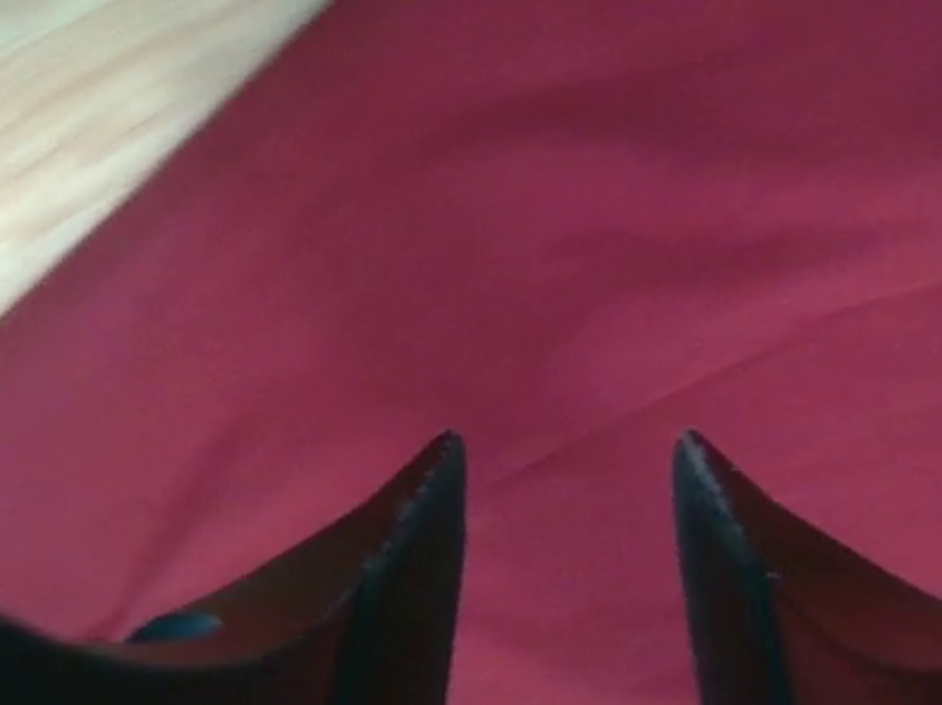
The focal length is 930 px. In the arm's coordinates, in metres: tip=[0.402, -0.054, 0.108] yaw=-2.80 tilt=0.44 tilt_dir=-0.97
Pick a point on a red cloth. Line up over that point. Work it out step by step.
Red cloth: at (680, 137)
Going straight down, the gripper lands at: (618, 254)
Gap right in the image ≈ 0.015 m
Gap up in the image ≈ 0.030 m
Image right, in the arm's axes = (cos(yaw), sin(yaw)) = (cos(-2.80), sin(-2.80)) = (-0.942, -0.335)
Image up, in the arm's axes = (-sin(yaw), cos(yaw)) = (0.335, -0.942)
Move = gap right · image right + gap up · image up = 0.015 · (-0.942, -0.335) + 0.030 · (0.335, -0.942) = (-0.004, -0.033) m
Target = tip + move = (0.402, -0.054) + (-0.004, -0.033) = (0.398, -0.087) m
Length of the move = √((-0.004)² + (-0.033)²) = 0.033 m
Already lined up (within 0.02 m)? 0.033 ≥ 0.02, so no
